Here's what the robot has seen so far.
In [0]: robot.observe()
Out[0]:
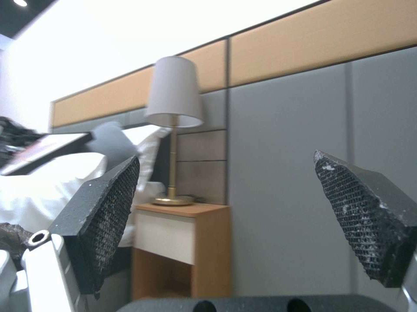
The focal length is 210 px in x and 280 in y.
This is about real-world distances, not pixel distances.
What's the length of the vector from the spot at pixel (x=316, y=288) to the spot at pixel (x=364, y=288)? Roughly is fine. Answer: 14 centimeters
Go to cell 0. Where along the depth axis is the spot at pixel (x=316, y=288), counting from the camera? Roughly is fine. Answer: 75 centimeters
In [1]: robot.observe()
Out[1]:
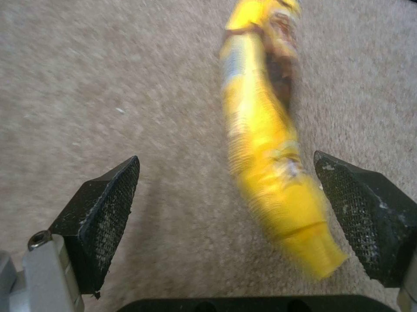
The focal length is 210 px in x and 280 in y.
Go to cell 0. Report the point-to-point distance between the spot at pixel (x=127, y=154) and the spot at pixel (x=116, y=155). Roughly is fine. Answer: 5 centimeters
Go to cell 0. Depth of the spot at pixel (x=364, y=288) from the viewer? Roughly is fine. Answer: 67 centimeters
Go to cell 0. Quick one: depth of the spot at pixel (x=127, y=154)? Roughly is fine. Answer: 99 centimeters
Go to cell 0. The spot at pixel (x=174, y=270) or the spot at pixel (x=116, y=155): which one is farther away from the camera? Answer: The spot at pixel (x=174, y=270)
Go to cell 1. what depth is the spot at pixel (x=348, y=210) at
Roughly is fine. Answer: 10 centimeters
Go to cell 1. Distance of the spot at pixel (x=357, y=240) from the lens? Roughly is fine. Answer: 9 centimeters
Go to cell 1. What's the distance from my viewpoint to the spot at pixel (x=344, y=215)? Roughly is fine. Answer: 10 centimeters
